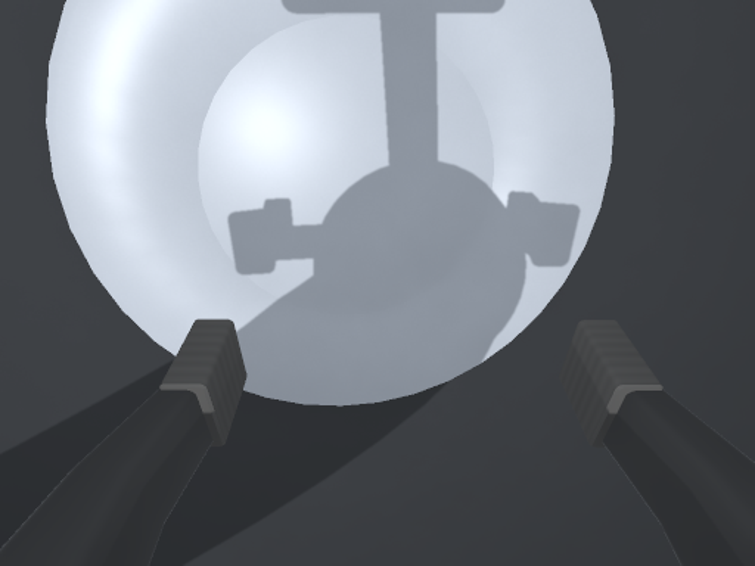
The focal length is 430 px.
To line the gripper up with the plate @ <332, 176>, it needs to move 0.025 m to the left.
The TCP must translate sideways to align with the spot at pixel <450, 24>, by 0.019 m to the right.
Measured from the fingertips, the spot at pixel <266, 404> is 0.141 m away.
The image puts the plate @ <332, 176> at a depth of 0.171 m.
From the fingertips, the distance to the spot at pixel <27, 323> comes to 0.177 m.
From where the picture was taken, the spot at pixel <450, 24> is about 0.151 m away.
